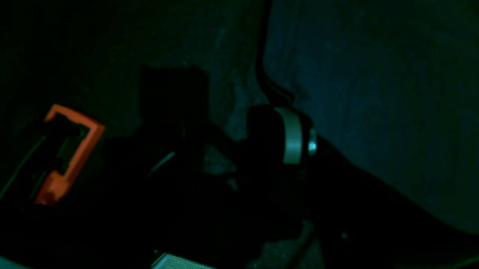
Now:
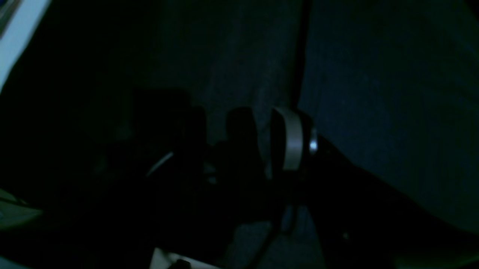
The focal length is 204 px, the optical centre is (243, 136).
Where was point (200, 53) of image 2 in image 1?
out of view
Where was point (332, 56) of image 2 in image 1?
out of view
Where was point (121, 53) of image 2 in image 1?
out of view
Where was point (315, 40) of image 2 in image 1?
out of view
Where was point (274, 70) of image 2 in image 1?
[241, 11]
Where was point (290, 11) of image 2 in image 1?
out of view
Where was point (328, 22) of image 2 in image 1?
out of view
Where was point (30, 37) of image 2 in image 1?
out of view
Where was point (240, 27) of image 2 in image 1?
out of view
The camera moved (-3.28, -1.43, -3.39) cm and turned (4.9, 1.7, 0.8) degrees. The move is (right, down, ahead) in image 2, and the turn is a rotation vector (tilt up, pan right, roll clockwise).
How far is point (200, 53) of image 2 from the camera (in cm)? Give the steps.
Same point in image 1: out of view, so can't triangulate
Depth by eye ≈ 16.7 cm
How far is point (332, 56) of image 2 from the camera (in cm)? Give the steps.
Same point in image 1: out of view, so can't triangulate
Depth by eye ≈ 18.1 cm
